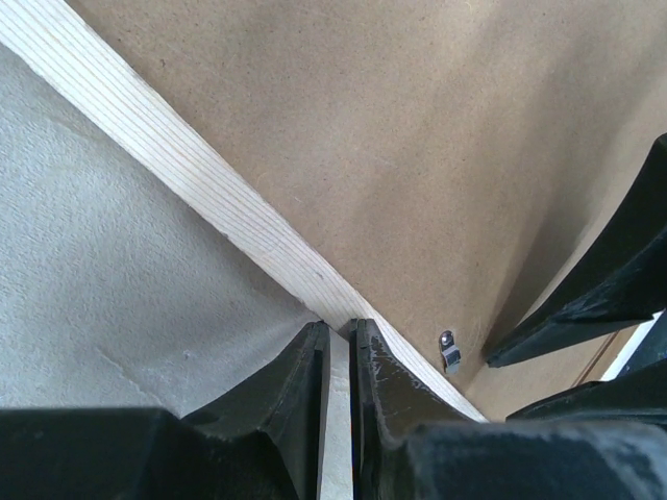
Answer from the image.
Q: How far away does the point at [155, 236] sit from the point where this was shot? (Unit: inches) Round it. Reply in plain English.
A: 5 inches.
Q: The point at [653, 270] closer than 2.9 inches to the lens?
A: no
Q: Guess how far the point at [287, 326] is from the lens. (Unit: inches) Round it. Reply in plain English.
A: It's about 6 inches away.
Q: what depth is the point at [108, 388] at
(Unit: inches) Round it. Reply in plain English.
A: 5 inches or so.
